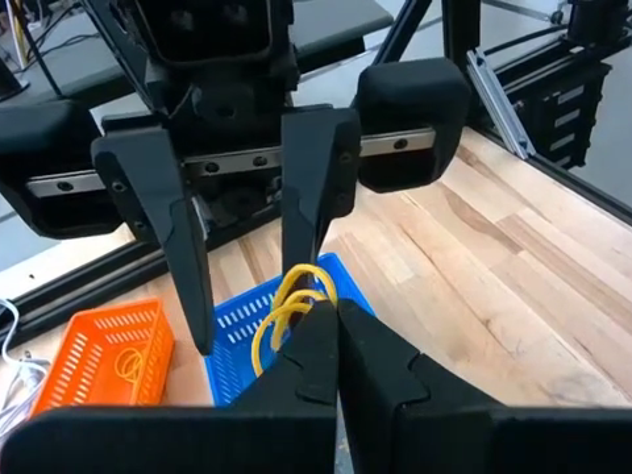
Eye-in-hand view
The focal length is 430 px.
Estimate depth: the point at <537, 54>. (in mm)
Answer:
660
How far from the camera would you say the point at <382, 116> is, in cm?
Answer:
17.1
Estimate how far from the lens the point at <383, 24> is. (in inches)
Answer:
32.1
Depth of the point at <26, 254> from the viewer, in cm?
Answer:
226.0
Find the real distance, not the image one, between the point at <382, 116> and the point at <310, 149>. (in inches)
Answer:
1.5
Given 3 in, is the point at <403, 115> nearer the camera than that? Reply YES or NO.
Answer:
NO
